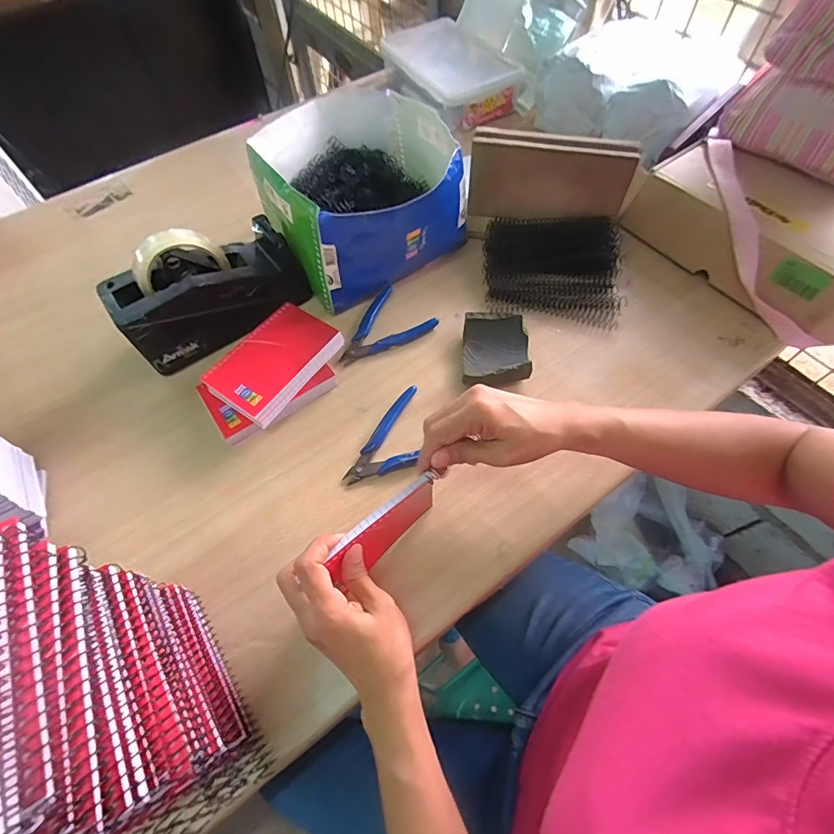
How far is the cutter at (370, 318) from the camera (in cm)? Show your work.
Edge pixels: (392, 287), (341, 362)
Actual size across the line of sight ≈ 10.6 cm
Size in pixels = √((392 − 341)² + (362 − 287)²) = 91 px
Focal length ≈ 450 px
Distance from the camera = focal length × actual size / size in pixels = 450 × 10.6 / 91 = 52.4 cm
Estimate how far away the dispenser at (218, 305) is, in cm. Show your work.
Edge pixels: (123, 336), (287, 244)
Actual size across the line of sight ≈ 21.0 cm
Size in pixels = √((287 − 123)² + (336 − 244)²) = 188 px
Distance from the camera = focal length × actual size / size in pixels = 450 × 21.0 / 188 = 50.3 cm
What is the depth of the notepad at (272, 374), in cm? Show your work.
Edge pixels: (313, 315), (229, 408)
Actual size across the line of sight ≈ 13.0 cm
Size in pixels = √((313 − 229)² + (408 − 315)²) = 125 px
Distance from the camera = focal length × actual size / size in pixels = 450 × 13.0 / 125 = 46.8 cm
